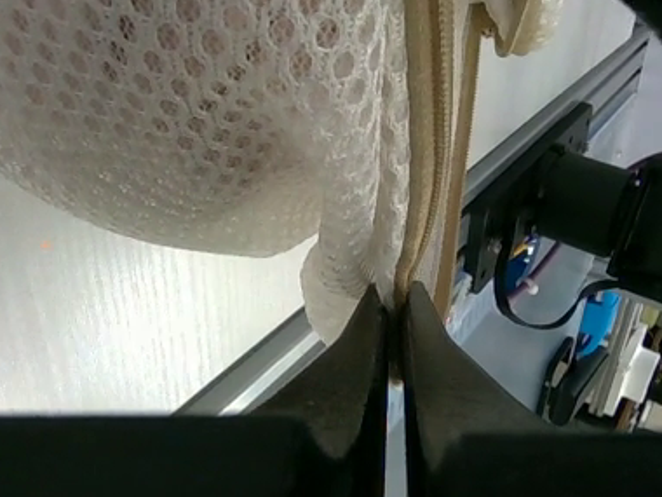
What is the distance between the camera and the spot at x=659, y=251 (cm)?
39.8
Work out how far the spot at x=51, y=95 is from the camera's viewpoint. Answer in cm.
10.0
Which is nearer in depth, the spot at x=500, y=81 or the spot at x=633, y=379?
spot at x=500, y=81
